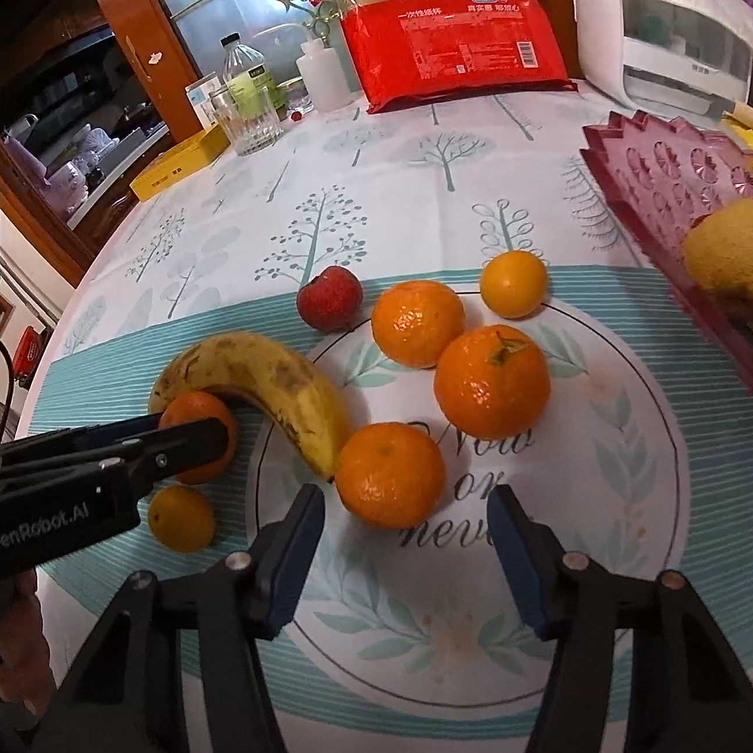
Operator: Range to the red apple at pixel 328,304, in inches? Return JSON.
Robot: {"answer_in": 6.4}
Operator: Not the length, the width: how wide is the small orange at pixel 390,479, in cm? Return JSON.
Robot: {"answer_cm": 3.8}
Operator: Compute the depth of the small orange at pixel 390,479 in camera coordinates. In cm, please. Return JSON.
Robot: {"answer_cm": 11.3}
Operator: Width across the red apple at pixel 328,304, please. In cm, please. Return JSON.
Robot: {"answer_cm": 3.3}
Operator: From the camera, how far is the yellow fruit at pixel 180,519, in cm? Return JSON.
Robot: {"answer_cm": 12.4}
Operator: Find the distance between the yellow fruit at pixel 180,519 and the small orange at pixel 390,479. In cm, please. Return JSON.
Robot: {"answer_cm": 9.6}
